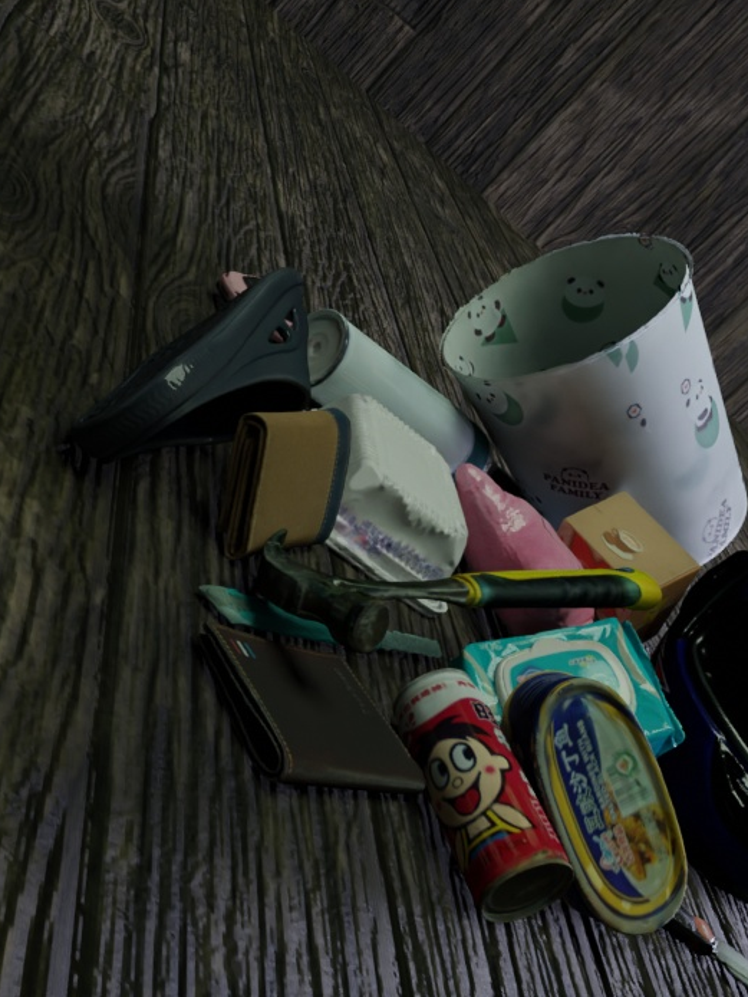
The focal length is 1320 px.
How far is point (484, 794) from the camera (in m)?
0.688
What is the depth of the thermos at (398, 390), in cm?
107.9
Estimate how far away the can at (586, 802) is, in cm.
73.8
